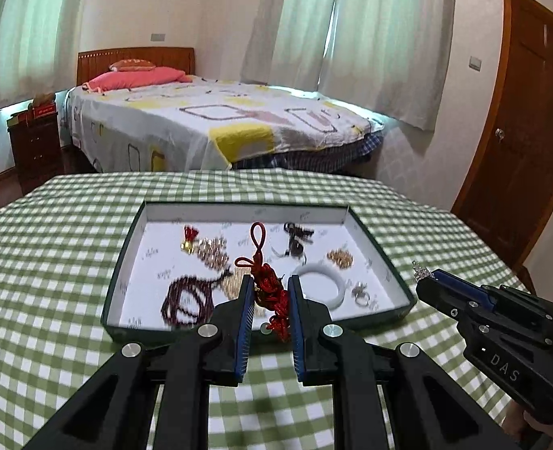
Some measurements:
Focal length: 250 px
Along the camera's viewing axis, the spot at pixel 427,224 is 496 mm out.
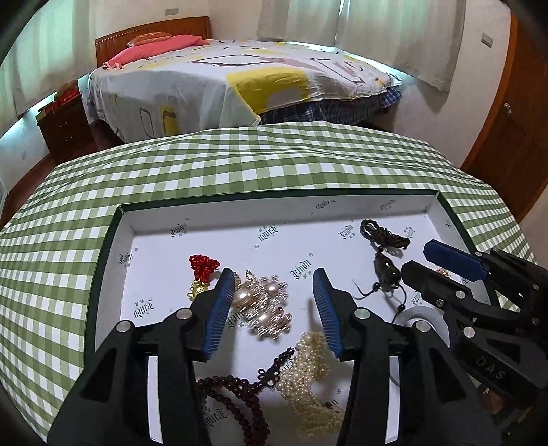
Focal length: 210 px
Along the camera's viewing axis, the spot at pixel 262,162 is 231 mm out.
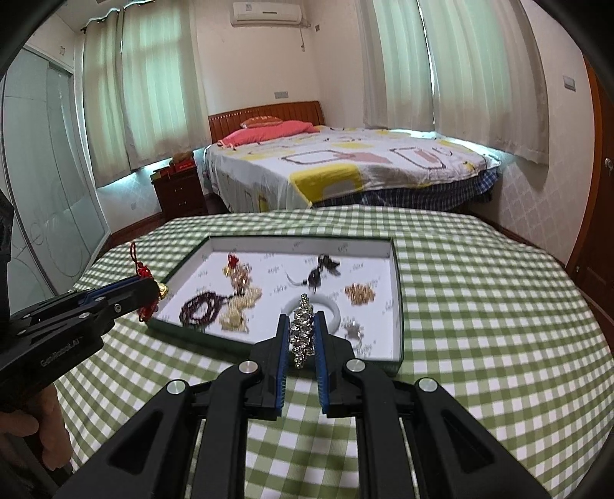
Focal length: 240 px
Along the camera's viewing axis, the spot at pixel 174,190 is 1927 mm out.
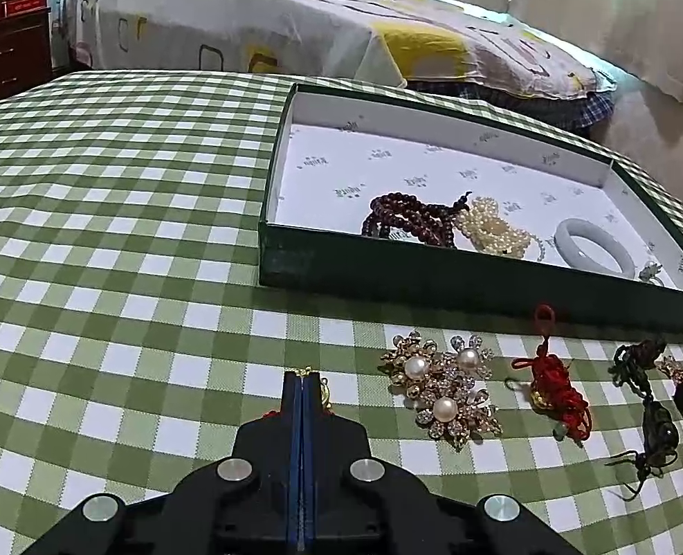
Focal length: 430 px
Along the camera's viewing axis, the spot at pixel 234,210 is 238 mm out.
